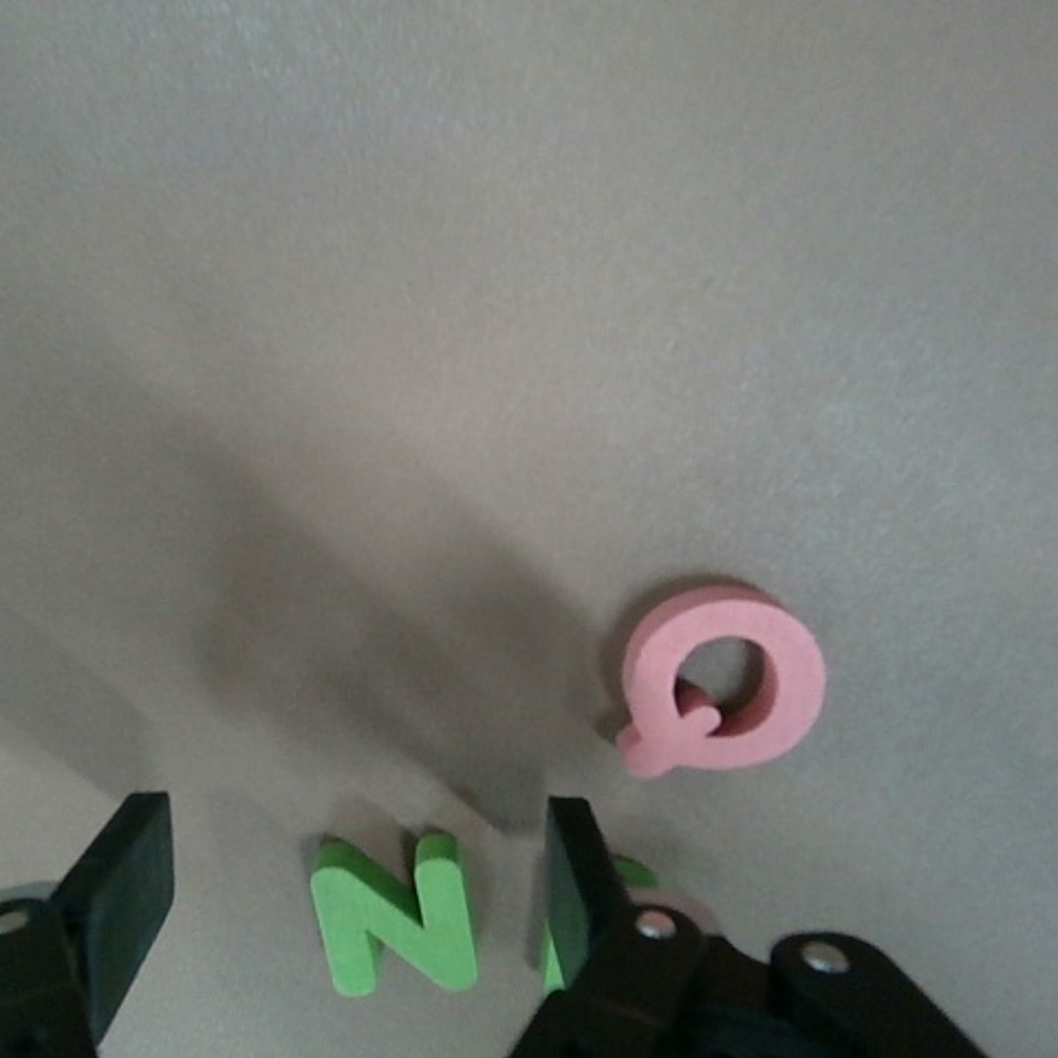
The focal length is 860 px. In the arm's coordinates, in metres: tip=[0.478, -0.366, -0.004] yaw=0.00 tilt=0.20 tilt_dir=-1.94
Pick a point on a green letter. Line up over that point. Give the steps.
Green letter: at (366, 909)
Going straight down, the gripper lands at: (356, 861)
Error right in the image ≈ 0.002 m
Error up in the image ≈ -0.009 m
Image right, in the arm's axes = (cos(yaw), sin(yaw)) = (cos(0.00), sin(0.00)) = (1.000, 0.000)
Image up, in the arm's axes = (-sin(yaw), cos(yaw)) = (0.000, 1.000)
Move = error right × image right + error up × image up = 0.002 × (1.000, 0.000) + (-0.009) × (0.000, 1.000) = (0.002, -0.009) m
New position = tip + move = (0.478, -0.366) + (0.002, -0.009) = (0.480, -0.375) m
Distance to move = √(0.002² + (-0.009)²) = 0.009 m
Lined up already (within 0.02 m)? 0.009 < 0.02, so yes
